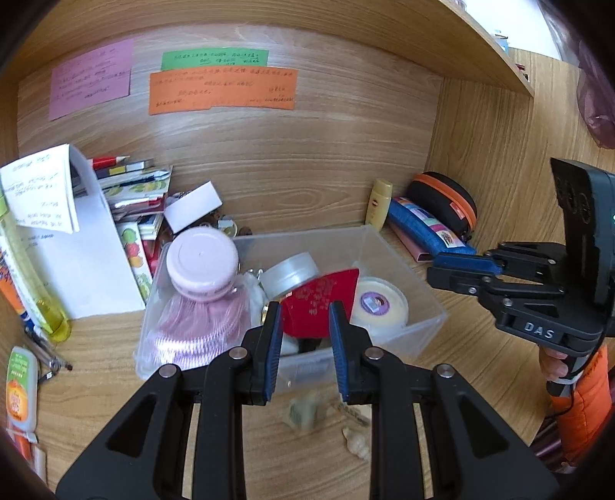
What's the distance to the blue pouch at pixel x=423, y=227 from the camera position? It's about 0.366m away.
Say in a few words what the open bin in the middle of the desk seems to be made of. Clear, translucent plastic
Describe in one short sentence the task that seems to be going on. A hand-held gripper seems to be moving a small item into or out of a bin on a cluttered desk.
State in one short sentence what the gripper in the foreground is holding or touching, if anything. It seems to be holding a red pouch with a gold pattern between its fingers.
